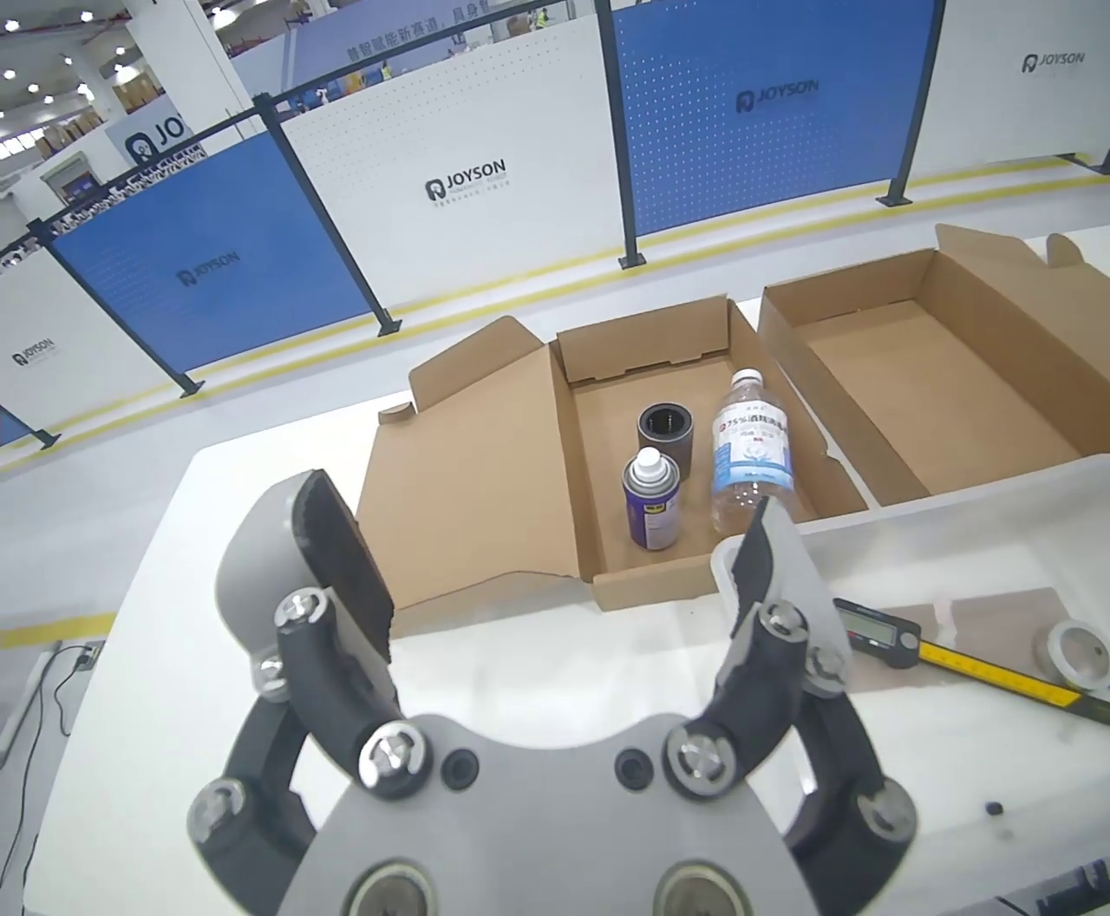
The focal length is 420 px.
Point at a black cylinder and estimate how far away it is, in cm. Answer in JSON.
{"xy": [664, 428], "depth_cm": 40.1}
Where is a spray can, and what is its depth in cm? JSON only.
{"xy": [649, 475], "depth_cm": 30.8}
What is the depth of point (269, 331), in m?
2.542
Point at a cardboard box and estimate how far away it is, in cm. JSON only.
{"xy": [491, 494], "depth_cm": 40.7}
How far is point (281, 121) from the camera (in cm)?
175.2
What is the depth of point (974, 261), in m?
0.437
